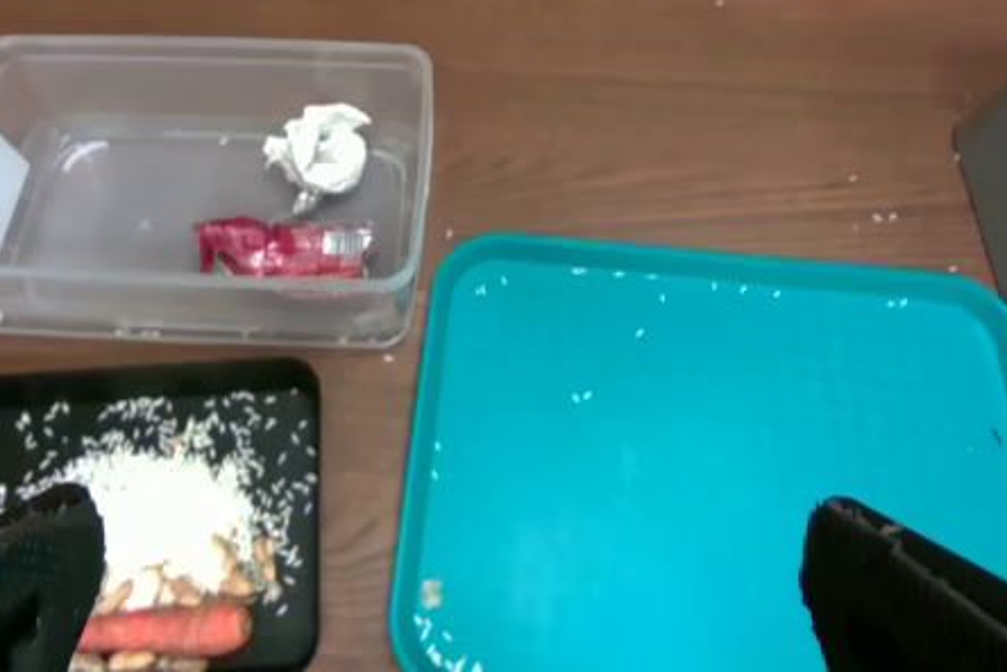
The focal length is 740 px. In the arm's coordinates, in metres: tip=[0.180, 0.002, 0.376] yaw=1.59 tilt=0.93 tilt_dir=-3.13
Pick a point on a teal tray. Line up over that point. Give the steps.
Teal tray: at (672, 391)
Going straight down, the gripper lands at: (438, 617)
Error right in the image: about 0.155 m
Error up in the image: about 0.139 m
Image right, in the arm's axes = (cos(yaw), sin(yaw)) = (cos(1.59), sin(1.59)) = (-0.019, 1.000)
Image up, in the arm's axes = (-sin(yaw), cos(yaw)) = (-1.000, -0.019)
Move = error right * image right + error up * image up = 0.155 * (-0.019, 1.000) + 0.139 * (-1.000, -0.019) = (-0.142, 0.152) m
New position = tip + move = (0.180, 0.002) + (-0.142, 0.152) = (0.038, 0.154) m
Distance to move = sqrt((-0.142)^2 + 0.152^2) = 0.208 m
Lined up already (within 0.02 m)? 0.208 >= 0.02, so no
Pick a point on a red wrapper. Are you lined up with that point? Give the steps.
Red wrapper: at (250, 248)
Going straight down, the gripper lands at: (438, 617)
Error right in the image: about -0.135 m
Error up in the image: about 0.227 m
Image right, in the arm's axes = (cos(yaw), sin(yaw)) = (cos(1.59), sin(1.59)) = (-0.019, 1.000)
Image up, in the arm's axes = (-sin(yaw), cos(yaw)) = (-1.000, -0.019)
Move = error right * image right + error up * image up = -0.135 * (-0.019, 1.000) + 0.227 * (-1.000, -0.019) = (-0.224, -0.139) m
New position = tip + move = (0.180, 0.002) + (-0.224, -0.139) = (-0.044, -0.137) m
Distance to move = sqrt((-0.224)^2 + (-0.139)^2) = 0.264 m
Lined up (within 0.02 m)? 0.264 >= 0.02, so no
